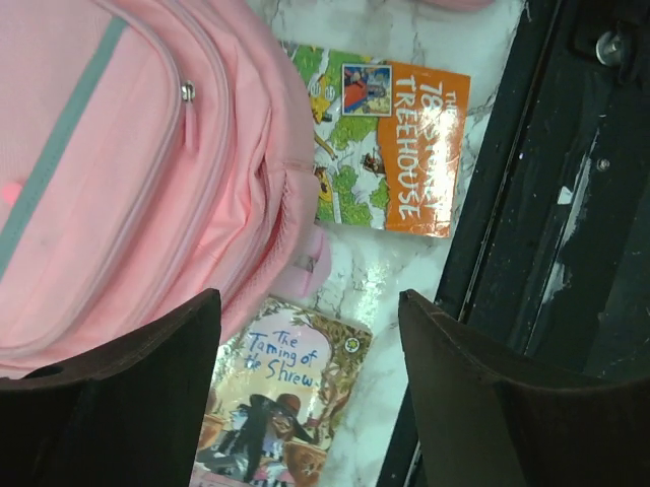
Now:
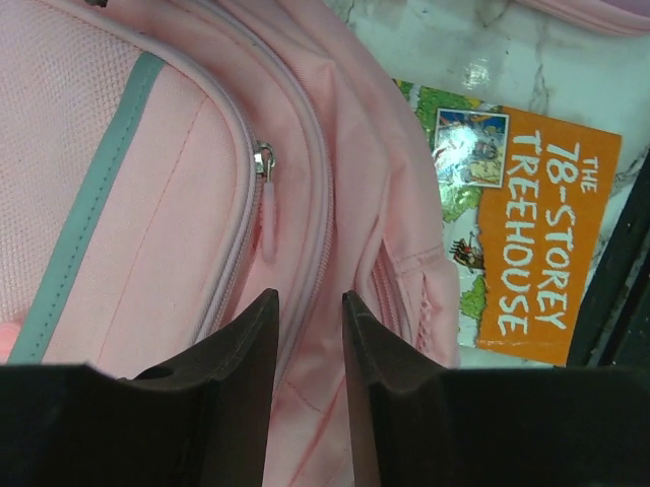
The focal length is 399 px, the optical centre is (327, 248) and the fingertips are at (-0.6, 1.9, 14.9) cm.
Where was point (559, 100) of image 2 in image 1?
[431, 57]
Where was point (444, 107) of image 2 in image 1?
[346, 63]
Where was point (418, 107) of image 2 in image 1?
[329, 64]
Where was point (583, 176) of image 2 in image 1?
[446, 104]
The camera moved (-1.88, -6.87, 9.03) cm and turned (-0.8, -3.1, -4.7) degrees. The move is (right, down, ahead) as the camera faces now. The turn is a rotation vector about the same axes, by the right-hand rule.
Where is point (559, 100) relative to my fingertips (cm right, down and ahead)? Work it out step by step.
In image 1: (431, 57)
Lens distortion: small
With the camera's turn undone = (431, 57) rotated by (0.8, 3.1, 4.7) degrees = (471, 57)
Parallax in x = 471 - 559 = -88 px
Pixels from centre = 471 - 327 = 144 px
Depth = (focal length * move right - pixels from centre * move ahead) / parallax = (399 * (-1.88) - 144 * 9.03) / (-88) = (-750.12 - 1300.32) / (-88) = -2050.44 / (-88) = 23.3 cm
Right of the camera ≈ 13.7 cm
Down from the camera ≈ -8.7 cm
Offset = (right, down, depth) - fingertips = (13.7, -8.7, 23.3) - (-0.6, 1.9, 14.9) = (14.3, -10.6, 8.4) cm
If I closed now, would that point be between the fingertips? no
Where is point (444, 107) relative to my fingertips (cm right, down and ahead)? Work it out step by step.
In image 1: (346, 63)
Lens distortion: small
With the camera's turn undone = (346, 63) rotated by (0.8, 3.1, 4.7) degrees = (383, 58)
Parallax in x = 383 - 444 = -61 px
Pixels from centre = 383 - 327 = 56 px
Depth = (focal length * move right - pixels from centre * move ahead) / parallax = (399 * (-1.88) - 56 * 9.03) / (-61) = (-750.12 - 505.68) / (-61) = -1255.8 / (-61) = 20.6 cm
Right of the camera = (x - centre x) * depth / focal length = (444 - 327) * 20.6 / 399 = 6.0 cm
Down from the camera = (y - centre y) * depth / focal length = (107 - 248) * 20.6 / 399 = -7.3 cm
Offset = (right, down, depth) - fingertips = (6.0, -7.3, 20.6) - (-0.6, 1.9, 14.9) = (6.6, -9.2, 5.7) cm
If I closed now, would that point be between the fingertips? no
